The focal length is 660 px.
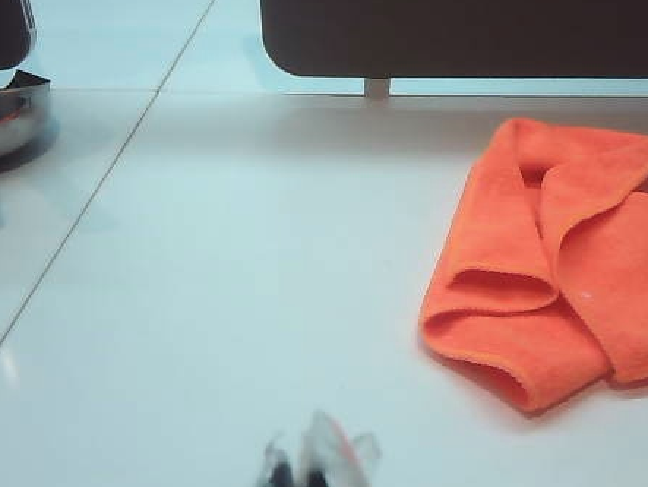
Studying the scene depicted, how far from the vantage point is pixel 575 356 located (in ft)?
0.976

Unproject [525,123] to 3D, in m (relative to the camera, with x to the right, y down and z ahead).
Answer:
(0.146, -0.087, 0.472)

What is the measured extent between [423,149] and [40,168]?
28.2cm

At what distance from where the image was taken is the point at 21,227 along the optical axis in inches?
16.67

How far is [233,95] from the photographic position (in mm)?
607

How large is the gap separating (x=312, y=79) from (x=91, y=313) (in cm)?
36.7

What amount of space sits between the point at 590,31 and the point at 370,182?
0.845ft

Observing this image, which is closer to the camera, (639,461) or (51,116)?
(639,461)

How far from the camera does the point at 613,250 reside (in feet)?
1.192

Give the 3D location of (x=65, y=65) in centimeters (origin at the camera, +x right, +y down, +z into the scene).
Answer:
(-25.7, -17.8, 67.6)

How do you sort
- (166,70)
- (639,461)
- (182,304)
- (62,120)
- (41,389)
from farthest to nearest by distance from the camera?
(166,70) → (62,120) → (182,304) → (41,389) → (639,461)

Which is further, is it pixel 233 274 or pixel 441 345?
pixel 233 274

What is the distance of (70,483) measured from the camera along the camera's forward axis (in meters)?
0.267

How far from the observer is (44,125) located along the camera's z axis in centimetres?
50.8

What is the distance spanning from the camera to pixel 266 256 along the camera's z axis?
0.394m

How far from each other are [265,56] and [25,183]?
312 mm

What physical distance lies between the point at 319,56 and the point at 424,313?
32.4 centimetres

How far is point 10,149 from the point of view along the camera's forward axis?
0.481 m

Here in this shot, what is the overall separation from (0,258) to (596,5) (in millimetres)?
490

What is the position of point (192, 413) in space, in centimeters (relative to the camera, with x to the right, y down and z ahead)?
(-5.7, 7.4, 29.6)

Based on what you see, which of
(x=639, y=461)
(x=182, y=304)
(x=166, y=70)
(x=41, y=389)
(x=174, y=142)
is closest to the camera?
(x=639, y=461)

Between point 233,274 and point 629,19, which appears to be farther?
point 629,19

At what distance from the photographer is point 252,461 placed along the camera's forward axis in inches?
10.78
